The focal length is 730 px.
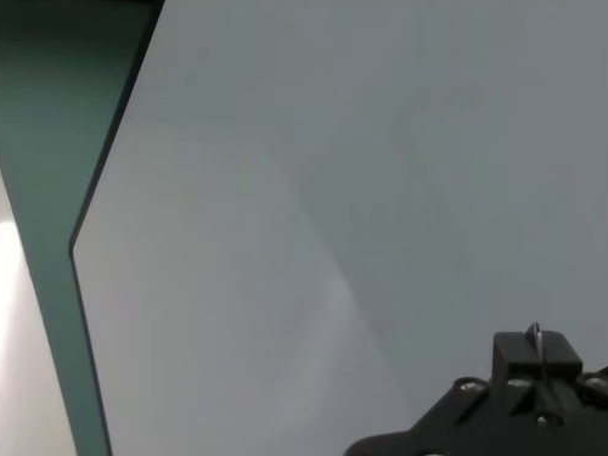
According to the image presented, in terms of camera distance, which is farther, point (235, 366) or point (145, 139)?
point (145, 139)

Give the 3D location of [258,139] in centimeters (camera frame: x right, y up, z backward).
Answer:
(-3.1, 6.1, -51.0)

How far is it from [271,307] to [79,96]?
1.59m

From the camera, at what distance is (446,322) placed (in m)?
0.35

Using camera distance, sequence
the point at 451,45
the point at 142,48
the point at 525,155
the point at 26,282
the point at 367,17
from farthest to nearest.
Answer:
the point at 26,282, the point at 142,48, the point at 367,17, the point at 451,45, the point at 525,155

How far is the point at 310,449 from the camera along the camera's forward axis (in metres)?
0.46

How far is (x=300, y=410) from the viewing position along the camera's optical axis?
0.47m

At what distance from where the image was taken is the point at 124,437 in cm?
78.4

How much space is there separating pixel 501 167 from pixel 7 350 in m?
1.14

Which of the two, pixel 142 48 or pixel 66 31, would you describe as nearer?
pixel 142 48

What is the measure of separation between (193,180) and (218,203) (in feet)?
0.17

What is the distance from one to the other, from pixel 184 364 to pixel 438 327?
330mm

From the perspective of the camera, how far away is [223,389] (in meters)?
0.57

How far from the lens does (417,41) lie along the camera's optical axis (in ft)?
1.20

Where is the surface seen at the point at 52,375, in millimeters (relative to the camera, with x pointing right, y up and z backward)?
(-422, -248, -1275)

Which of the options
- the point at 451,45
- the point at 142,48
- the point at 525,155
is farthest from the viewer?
the point at 142,48

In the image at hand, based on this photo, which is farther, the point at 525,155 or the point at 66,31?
the point at 66,31

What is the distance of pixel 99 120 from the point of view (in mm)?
1919

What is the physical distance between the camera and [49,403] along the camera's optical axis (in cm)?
124.0

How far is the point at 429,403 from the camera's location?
1.201 ft

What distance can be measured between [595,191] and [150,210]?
0.49m

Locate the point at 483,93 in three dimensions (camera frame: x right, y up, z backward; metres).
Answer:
(0.081, 0.061, -0.328)

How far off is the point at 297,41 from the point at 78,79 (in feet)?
5.38
